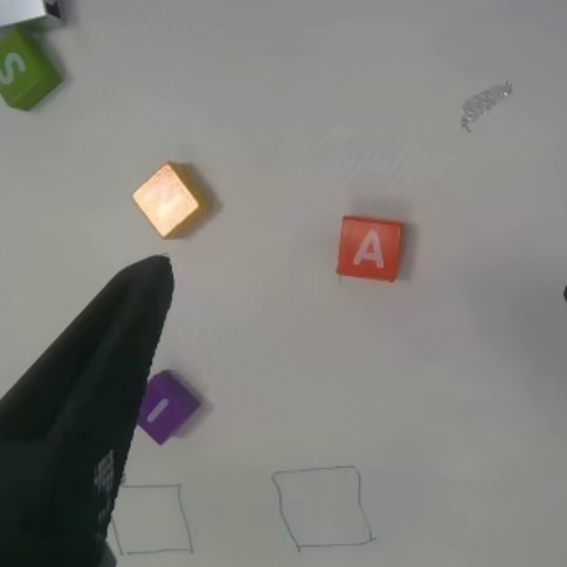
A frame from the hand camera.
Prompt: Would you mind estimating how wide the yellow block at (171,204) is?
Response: I'd put it at 29 millimetres.

